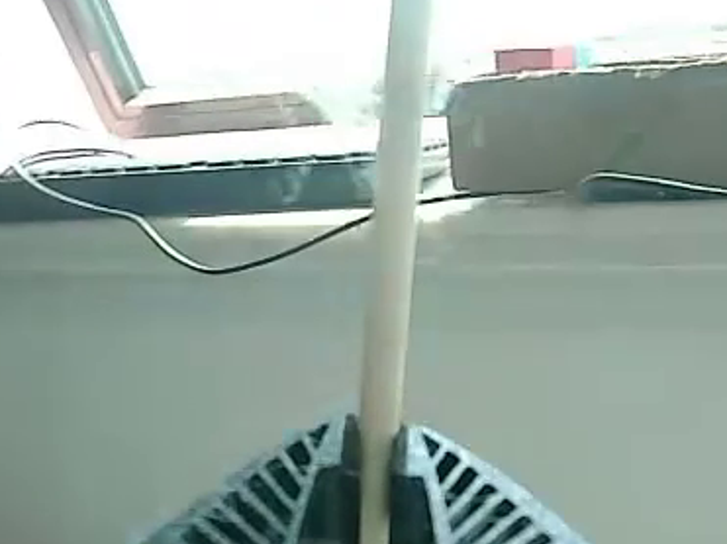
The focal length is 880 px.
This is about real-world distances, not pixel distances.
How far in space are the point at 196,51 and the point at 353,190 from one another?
0.493 m

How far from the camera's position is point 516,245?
14.73 inches

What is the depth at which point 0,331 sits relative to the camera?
553 mm

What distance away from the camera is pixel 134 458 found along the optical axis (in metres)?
0.539

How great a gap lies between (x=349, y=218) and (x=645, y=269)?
13.3 cm

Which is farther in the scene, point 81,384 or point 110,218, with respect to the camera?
point 81,384

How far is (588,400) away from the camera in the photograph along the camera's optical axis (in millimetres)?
416

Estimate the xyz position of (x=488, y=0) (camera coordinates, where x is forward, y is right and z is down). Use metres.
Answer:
(0.717, 0.103, -0.222)

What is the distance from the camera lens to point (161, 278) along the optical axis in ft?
1.608

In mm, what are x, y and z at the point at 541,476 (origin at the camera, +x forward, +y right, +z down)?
(437, 89, 103)

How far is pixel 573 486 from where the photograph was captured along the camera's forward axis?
1.415 feet

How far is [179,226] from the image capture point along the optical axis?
41.8 centimetres

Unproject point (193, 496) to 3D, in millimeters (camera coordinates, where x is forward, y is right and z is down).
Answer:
(528, -99, 132)

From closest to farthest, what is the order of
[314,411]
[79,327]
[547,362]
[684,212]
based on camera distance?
[684,212]
[547,362]
[314,411]
[79,327]

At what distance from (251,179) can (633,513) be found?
0.802 feet

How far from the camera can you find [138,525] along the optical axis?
551mm

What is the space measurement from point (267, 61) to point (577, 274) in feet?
1.660

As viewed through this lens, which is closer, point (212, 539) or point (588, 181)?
point (212, 539)

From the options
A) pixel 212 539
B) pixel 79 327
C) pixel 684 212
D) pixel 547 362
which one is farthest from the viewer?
pixel 79 327

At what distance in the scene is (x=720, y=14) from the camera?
0.649 meters

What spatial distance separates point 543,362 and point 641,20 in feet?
1.220
